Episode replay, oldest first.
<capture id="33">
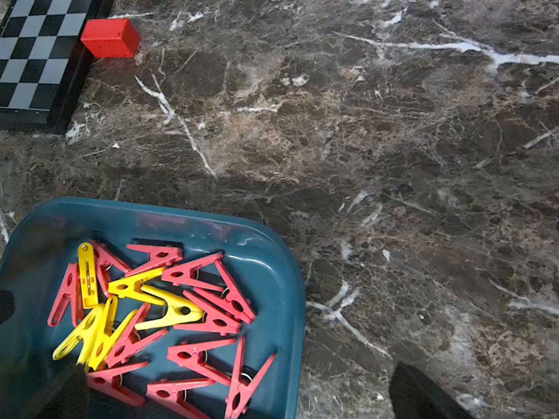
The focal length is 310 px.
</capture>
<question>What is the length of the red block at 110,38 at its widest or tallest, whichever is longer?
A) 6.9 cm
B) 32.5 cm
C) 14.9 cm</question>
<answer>A)</answer>
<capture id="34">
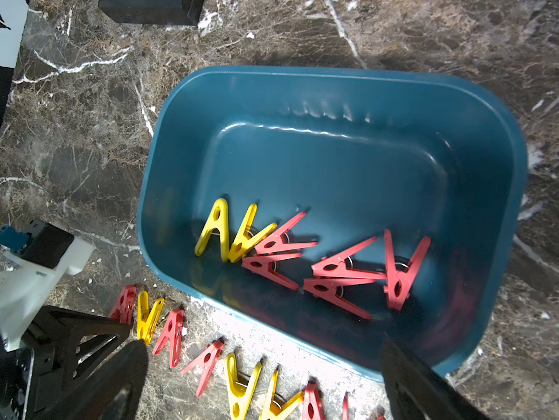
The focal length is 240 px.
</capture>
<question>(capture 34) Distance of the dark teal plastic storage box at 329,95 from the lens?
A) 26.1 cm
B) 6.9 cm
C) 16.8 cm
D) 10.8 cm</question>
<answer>C)</answer>
